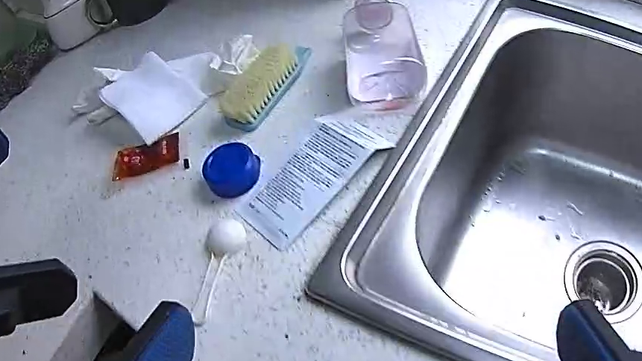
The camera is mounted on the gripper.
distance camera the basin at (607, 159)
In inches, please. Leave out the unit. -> 21.0
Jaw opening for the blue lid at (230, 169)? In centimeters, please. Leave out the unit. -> 4.3
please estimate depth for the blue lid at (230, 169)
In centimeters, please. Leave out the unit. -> 33.0
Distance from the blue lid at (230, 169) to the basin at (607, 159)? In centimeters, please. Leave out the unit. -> 45.5
